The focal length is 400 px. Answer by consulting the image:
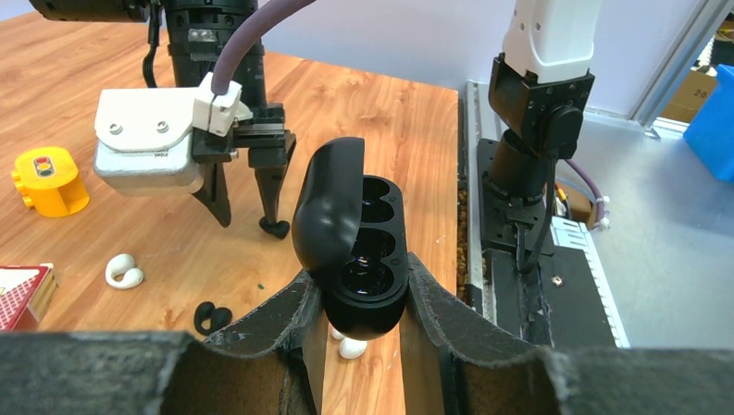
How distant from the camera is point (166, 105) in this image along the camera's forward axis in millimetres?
182

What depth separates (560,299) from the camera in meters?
0.338

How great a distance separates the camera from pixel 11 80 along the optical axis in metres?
0.486

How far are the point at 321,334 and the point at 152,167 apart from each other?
0.119 meters

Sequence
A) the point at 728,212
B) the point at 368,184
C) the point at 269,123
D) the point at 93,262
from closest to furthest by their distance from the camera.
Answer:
the point at 368,184
the point at 269,123
the point at 93,262
the point at 728,212

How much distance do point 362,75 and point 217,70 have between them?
51.5cm

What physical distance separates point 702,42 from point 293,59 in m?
0.617

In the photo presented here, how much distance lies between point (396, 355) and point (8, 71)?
1.919 ft

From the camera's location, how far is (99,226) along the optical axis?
33.2cm

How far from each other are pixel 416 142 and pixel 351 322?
0.426 metres

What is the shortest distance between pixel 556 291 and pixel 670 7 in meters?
0.501

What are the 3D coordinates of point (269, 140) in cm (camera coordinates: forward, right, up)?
(23.7, -5.7, 4.0)

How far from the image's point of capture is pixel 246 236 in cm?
34.8

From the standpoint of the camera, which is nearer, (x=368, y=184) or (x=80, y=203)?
(x=368, y=184)

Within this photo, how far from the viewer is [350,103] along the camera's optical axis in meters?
0.566

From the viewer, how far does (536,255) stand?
1.189 feet

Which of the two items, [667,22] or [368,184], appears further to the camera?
[667,22]

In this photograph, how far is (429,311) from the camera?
3.70 inches

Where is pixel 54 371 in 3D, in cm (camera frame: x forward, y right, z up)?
(3.1, -2.4, -1.3)

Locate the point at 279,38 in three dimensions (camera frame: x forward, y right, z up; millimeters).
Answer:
(691, -151, 292)

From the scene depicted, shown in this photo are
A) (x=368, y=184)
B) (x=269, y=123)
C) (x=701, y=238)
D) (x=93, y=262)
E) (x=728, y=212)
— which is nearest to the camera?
(x=368, y=184)

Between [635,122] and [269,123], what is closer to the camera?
[269,123]

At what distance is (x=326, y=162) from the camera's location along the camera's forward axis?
118 millimetres
